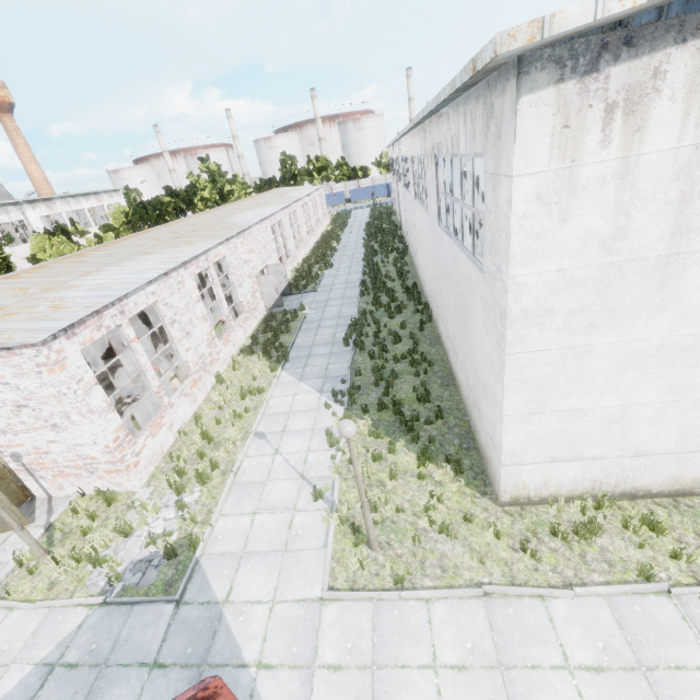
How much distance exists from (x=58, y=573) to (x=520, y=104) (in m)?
12.8

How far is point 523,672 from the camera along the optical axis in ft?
17.6

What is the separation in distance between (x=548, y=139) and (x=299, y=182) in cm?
8161

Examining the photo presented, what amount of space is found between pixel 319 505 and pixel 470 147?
8.47 meters

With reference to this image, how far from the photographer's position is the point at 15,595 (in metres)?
7.96

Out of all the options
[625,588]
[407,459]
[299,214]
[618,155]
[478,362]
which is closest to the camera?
[618,155]

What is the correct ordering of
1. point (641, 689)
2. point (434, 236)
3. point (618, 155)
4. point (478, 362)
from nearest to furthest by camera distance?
point (618, 155), point (641, 689), point (478, 362), point (434, 236)

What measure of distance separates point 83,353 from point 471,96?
2357 cm

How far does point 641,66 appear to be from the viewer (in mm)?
4051

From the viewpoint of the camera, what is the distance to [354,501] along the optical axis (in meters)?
8.58

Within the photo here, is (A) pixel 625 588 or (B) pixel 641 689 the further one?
(A) pixel 625 588

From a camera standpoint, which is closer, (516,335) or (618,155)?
(618,155)

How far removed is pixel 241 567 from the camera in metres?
7.62

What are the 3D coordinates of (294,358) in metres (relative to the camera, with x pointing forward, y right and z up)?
(15.77, -2.49, -0.37)

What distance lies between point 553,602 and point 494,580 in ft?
3.14

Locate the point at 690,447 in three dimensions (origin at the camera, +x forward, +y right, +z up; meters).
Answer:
(6.66, 6.48, -1.86)

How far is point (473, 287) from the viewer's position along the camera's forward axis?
7734mm

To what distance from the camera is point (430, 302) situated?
17.1 m

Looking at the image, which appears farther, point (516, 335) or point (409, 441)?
point (409, 441)

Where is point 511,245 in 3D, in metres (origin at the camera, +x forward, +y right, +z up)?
(5.10, 2.35, 1.52)

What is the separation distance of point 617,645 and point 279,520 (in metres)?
6.63

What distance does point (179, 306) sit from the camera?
13.2 m

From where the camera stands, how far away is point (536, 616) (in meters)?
5.95
